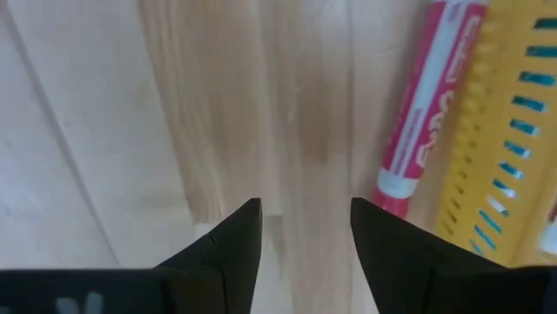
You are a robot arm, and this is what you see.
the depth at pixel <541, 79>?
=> Roughly 8.1 cm.
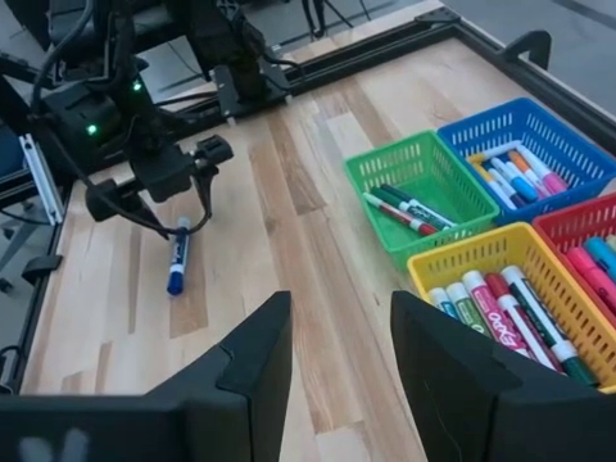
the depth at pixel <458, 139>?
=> Roughly 49.1 cm.
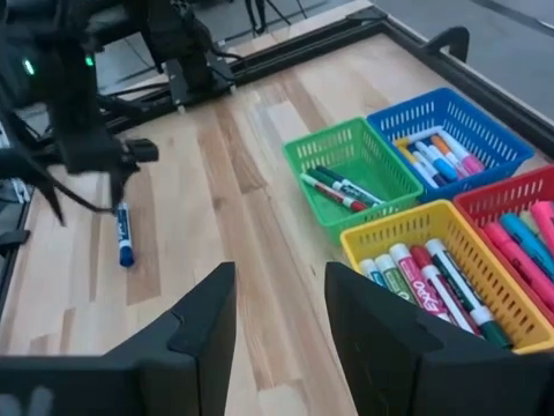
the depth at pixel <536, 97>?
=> Roughly 180.0 cm.
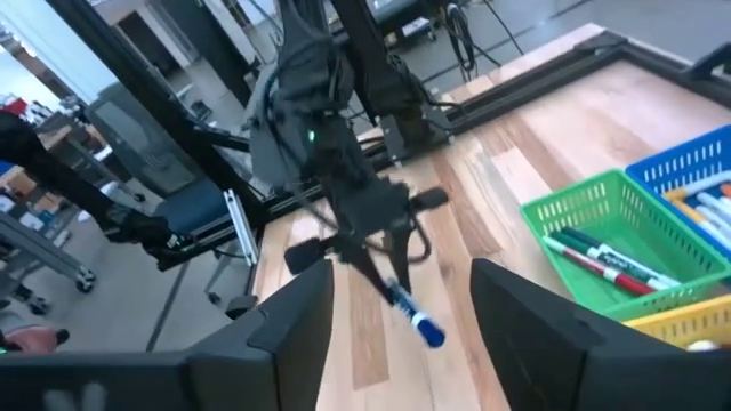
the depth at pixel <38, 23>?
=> Roughly 322.8 cm.
